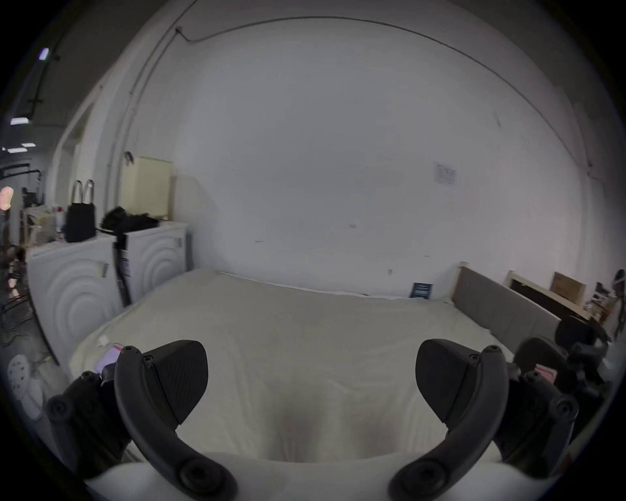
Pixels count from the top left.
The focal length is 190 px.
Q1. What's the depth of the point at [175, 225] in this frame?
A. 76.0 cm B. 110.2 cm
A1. B

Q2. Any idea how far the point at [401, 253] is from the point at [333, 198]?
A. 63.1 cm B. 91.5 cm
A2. A

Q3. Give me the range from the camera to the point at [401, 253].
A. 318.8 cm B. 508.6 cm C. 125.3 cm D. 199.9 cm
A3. C

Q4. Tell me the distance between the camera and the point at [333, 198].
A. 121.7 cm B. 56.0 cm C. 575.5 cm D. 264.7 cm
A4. A

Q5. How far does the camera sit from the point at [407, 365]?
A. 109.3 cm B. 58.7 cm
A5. B

